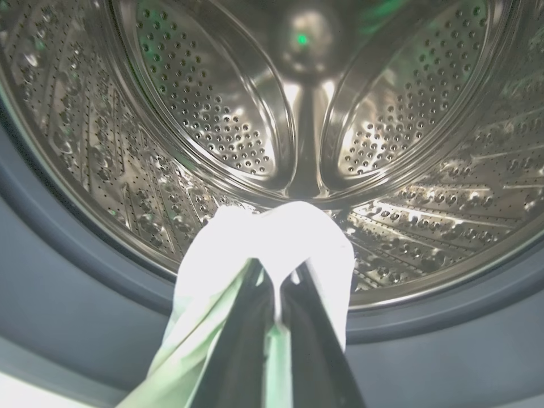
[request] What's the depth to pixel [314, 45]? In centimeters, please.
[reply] 28.6
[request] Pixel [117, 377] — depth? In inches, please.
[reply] 5.5
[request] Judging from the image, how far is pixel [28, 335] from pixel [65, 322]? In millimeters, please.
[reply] 16
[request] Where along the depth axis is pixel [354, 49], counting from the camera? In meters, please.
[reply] 0.288
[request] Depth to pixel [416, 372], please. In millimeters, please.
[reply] 155
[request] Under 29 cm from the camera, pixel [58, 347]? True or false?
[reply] true
